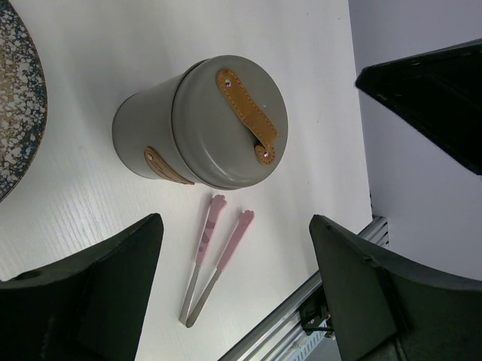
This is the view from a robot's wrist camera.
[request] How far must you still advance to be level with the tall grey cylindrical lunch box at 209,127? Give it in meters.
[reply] 0.085 m
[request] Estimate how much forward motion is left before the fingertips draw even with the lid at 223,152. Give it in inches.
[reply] 3.0 in
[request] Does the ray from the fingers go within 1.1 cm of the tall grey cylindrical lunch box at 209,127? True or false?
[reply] False
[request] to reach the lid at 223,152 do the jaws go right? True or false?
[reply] False
